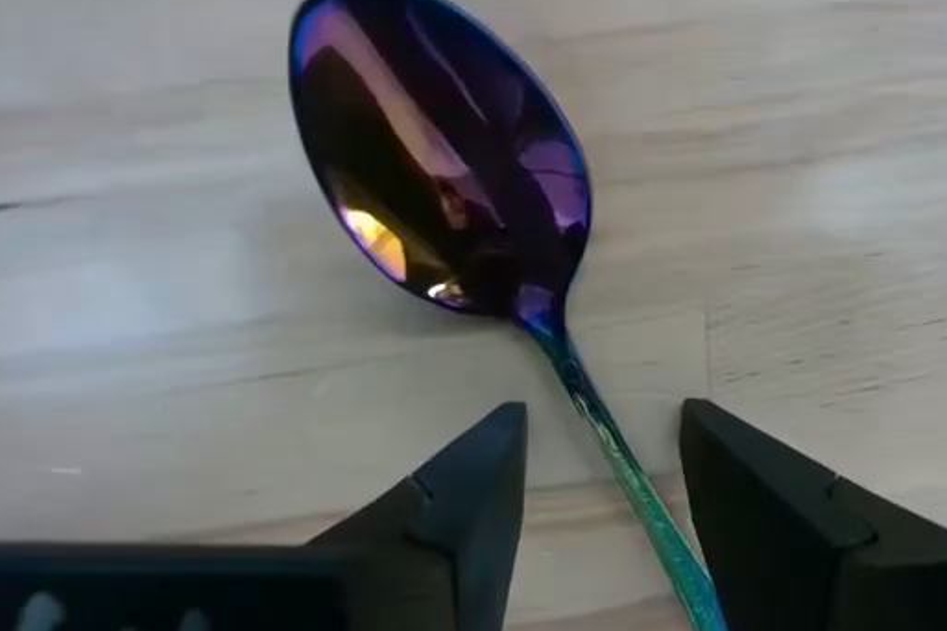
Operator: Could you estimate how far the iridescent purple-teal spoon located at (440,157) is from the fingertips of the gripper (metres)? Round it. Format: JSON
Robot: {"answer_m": 0.06}
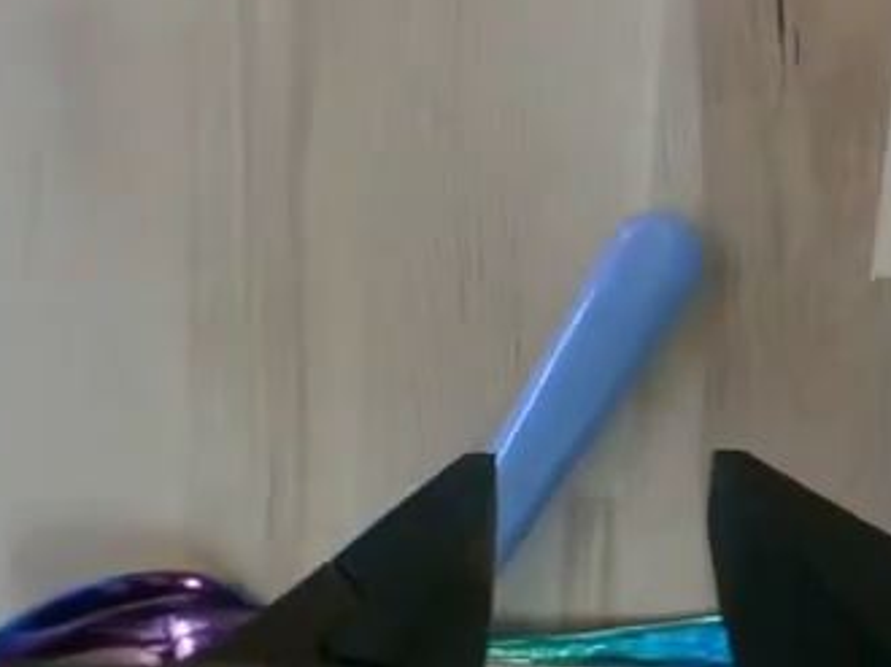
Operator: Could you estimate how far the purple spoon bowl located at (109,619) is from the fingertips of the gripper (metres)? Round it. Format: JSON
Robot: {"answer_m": 0.12}
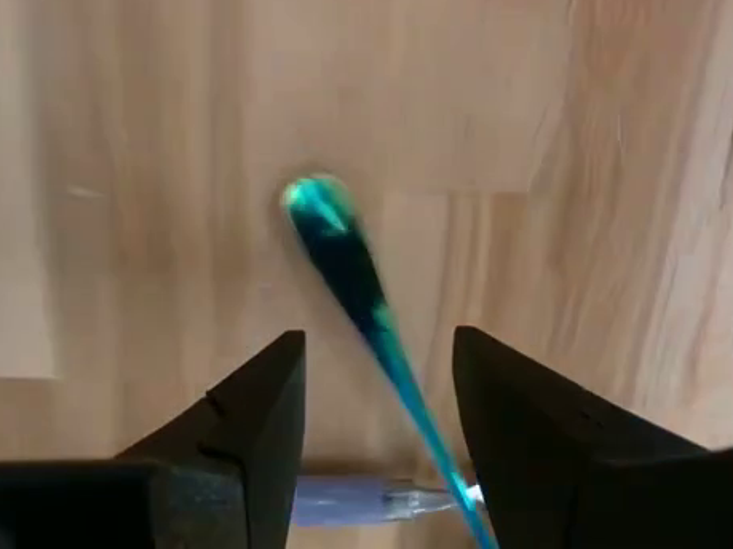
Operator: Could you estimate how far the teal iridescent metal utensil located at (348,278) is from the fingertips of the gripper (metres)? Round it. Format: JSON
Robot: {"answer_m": 0.03}
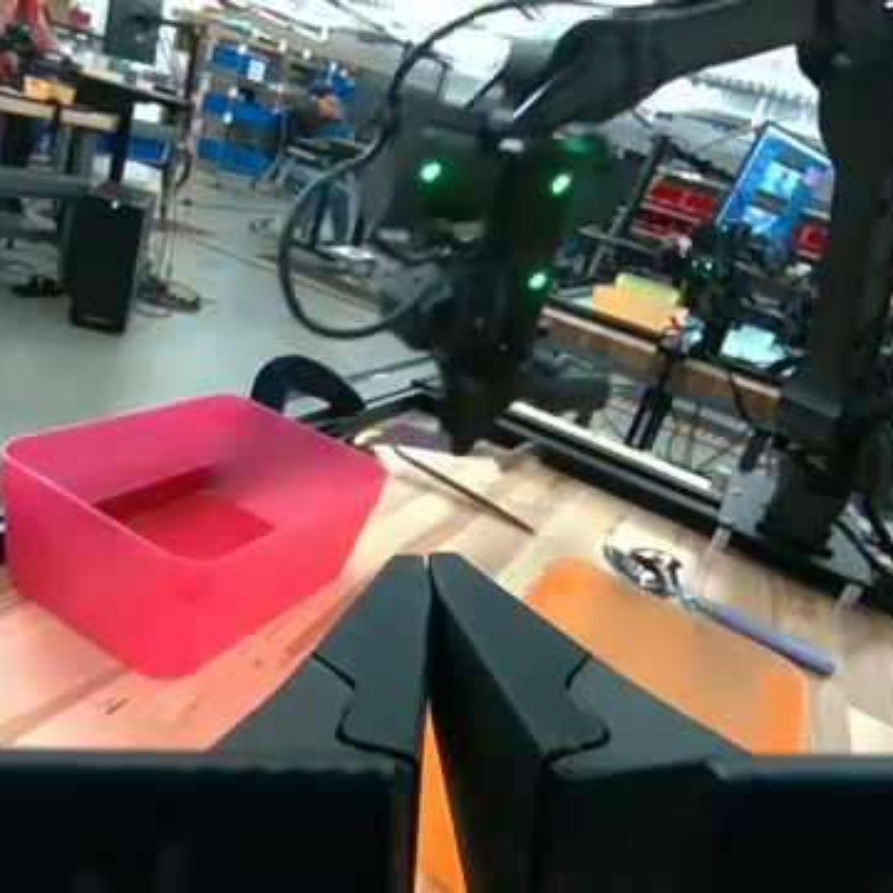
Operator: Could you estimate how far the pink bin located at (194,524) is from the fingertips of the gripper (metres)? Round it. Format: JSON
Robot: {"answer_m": 0.38}
